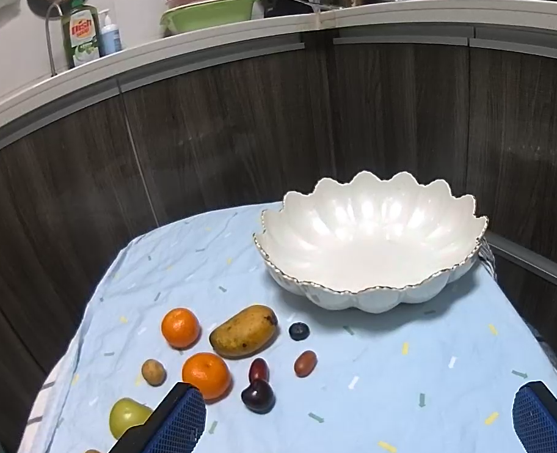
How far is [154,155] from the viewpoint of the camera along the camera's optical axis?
0.699 m

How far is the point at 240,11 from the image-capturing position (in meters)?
0.939

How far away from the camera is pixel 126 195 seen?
0.694 m

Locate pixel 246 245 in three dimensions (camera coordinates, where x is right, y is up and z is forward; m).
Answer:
(-0.049, -0.028, 0.576)

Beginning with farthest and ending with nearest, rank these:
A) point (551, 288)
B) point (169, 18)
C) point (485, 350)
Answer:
1. point (169, 18)
2. point (551, 288)
3. point (485, 350)

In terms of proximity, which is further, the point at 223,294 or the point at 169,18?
the point at 169,18

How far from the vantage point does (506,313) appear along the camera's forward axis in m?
0.336

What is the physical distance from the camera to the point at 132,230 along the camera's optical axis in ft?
2.372

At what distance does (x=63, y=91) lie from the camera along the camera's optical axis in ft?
1.802

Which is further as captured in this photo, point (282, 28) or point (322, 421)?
point (282, 28)

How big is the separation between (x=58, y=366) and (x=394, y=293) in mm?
434

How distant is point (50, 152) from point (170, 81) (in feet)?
0.837

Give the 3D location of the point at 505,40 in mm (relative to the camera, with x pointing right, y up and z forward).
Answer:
(299, 278, 416)

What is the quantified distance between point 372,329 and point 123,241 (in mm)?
548

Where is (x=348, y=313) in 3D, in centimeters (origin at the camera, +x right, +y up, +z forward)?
(7.7, -9.6, 40.3)

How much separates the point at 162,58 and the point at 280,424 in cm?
61.3

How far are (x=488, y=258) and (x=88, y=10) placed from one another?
115.9 centimetres

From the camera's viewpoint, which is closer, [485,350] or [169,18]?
[485,350]

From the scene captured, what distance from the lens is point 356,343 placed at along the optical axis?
362 mm

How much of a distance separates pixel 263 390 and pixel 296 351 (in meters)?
0.070

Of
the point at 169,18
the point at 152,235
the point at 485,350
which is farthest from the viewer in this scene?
the point at 169,18

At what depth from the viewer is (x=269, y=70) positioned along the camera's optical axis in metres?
0.748

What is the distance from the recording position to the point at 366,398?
300 mm
